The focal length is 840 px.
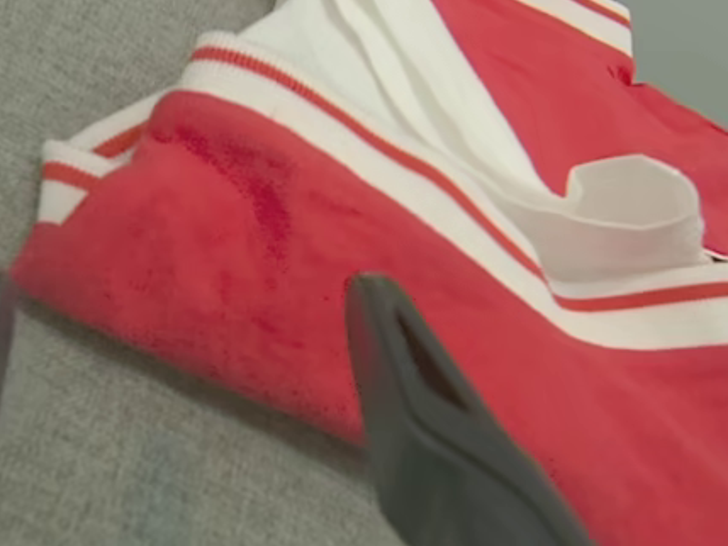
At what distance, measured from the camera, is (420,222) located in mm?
164

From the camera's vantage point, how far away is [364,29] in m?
0.198

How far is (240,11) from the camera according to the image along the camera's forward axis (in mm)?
204

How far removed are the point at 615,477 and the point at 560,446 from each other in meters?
0.012

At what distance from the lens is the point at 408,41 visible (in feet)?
0.669

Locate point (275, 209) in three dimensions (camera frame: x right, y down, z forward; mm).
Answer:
(-15, -11, 148)

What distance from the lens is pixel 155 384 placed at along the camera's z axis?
0.131m

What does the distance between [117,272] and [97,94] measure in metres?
0.046

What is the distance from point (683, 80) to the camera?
0.710 m

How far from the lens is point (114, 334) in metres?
0.129

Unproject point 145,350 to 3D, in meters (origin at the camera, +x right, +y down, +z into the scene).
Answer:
(-0.035, 0.013, 0.132)

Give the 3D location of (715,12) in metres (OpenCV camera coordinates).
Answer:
(0.247, -0.188, 0.669)

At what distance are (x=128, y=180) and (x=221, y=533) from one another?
0.192 feet

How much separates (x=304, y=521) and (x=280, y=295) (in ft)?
0.122

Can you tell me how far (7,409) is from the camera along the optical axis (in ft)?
0.367

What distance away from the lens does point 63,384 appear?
0.120 meters
